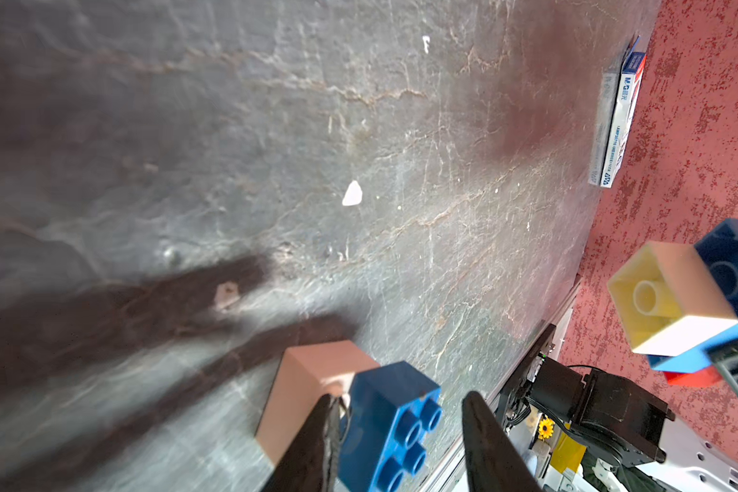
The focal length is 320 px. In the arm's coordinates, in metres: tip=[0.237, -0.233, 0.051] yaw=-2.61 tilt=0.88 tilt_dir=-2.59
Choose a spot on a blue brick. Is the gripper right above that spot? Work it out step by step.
Blue brick: at (392, 430)
Where the gripper would land: (345, 365)
Error right in the picture ≈ 0.000 m
Error up in the picture ≈ -0.013 m
Picture right, in the arm's axes = (cos(yaw), sin(yaw)) = (cos(-2.61), sin(-2.61)) = (-0.862, -0.507)
Picture up, in the arm's axes = (-sin(yaw), cos(yaw)) = (0.507, -0.862)
Move = error right · picture right + error up · picture up = 0.000 · (-0.862, -0.507) + (-0.013) · (0.507, -0.862) = (-0.007, 0.011) m
Target = tip + move = (0.237, -0.233) + (-0.007, 0.011) = (0.230, -0.222) m
Distance to move = √((-0.007)² + 0.011²) = 0.013 m
Lined up (within 0.02 m)? 0.013 < 0.02, so yes
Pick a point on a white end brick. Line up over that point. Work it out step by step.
White end brick: at (665, 304)
Where the gripper would land: (345, 365)
Error right in the picture ≈ 0.089 m
Error up in the picture ≈ 0.009 m
Picture right, in the arm's axes = (cos(yaw), sin(yaw)) = (cos(-2.61), sin(-2.61)) = (-0.862, -0.507)
Picture up, in the arm's axes = (-sin(yaw), cos(yaw)) = (0.507, -0.862)
Move = error right · picture right + error up · picture up = 0.089 · (-0.862, -0.507) + 0.009 · (0.507, -0.862) = (-0.072, -0.053) m
Target = tip + move = (0.237, -0.233) + (-0.072, -0.053) = (0.165, -0.286) m
Distance to move = √((-0.072)² + (-0.053)²) = 0.089 m
Already lined up (within 0.02 m)? 0.089 ≥ 0.02, so no
